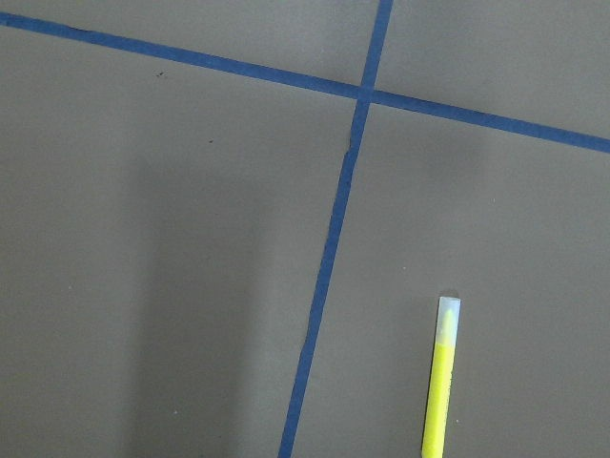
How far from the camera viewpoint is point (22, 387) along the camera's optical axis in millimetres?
356

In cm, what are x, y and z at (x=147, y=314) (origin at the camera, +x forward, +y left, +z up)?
(35.1, 12.7, -6.9)

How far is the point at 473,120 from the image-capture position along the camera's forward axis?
0.34 metres

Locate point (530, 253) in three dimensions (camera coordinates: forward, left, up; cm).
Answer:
(34.2, -17.4, -2.0)

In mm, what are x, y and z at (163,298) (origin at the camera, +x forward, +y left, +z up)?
(351, 113, -56)

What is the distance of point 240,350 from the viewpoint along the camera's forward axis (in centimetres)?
35.1

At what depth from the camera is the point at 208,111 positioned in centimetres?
34.3

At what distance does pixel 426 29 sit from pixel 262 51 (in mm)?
127

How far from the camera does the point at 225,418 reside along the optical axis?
35.4 cm

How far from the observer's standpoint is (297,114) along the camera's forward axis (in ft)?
1.12

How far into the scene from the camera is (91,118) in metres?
0.34

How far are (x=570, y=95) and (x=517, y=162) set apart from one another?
0.212ft

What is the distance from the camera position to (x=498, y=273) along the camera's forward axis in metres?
0.34

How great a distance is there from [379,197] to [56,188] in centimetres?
25.5

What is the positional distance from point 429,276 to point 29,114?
0.34 m

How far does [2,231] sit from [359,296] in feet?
0.95

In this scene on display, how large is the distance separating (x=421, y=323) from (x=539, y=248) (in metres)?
0.11

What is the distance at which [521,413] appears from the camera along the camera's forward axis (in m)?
0.35
